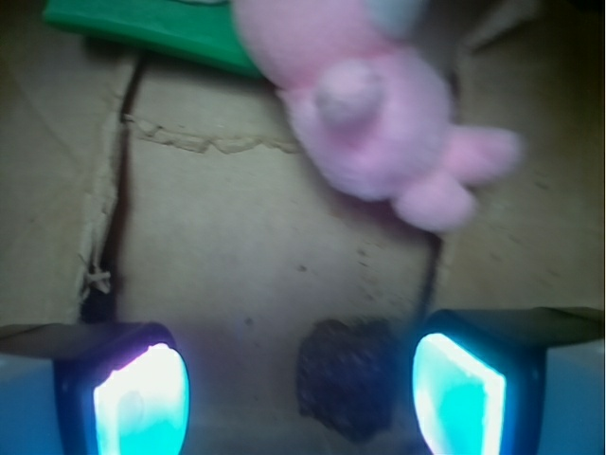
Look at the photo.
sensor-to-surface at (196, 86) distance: 10.3 centimetres
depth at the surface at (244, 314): 10.7 centimetres
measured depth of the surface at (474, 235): 10.6 centimetres
